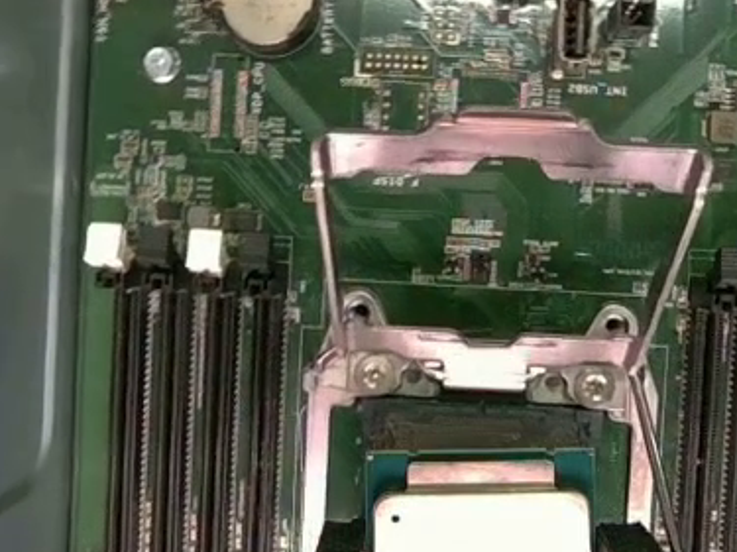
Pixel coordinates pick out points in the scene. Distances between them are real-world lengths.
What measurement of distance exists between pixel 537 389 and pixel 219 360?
6.9 centimetres

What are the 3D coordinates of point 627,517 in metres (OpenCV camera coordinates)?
(0.056, 0.052, 0.166)

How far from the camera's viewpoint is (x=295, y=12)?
0.164m

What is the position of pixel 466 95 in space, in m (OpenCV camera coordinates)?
(0.022, -0.040, 0.167)

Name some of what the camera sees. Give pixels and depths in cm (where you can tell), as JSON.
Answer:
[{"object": "round silver battery", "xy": [266, 0], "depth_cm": 16.5}, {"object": "cpu cover", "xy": [399, 165]}]

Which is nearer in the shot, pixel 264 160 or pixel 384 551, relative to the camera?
pixel 384 551

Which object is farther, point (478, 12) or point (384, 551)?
point (478, 12)

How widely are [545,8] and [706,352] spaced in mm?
82

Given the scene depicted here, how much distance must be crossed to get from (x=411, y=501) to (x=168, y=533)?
62mm

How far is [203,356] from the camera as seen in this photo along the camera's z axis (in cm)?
17.3

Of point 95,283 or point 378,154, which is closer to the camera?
point 378,154

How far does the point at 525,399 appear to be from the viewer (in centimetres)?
16.4

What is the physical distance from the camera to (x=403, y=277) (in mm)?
171

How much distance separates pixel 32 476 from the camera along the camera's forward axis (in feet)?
0.558

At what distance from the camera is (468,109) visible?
0.168m

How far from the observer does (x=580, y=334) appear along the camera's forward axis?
0.547 ft

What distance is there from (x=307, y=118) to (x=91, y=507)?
0.324 ft

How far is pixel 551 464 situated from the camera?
0.152 meters
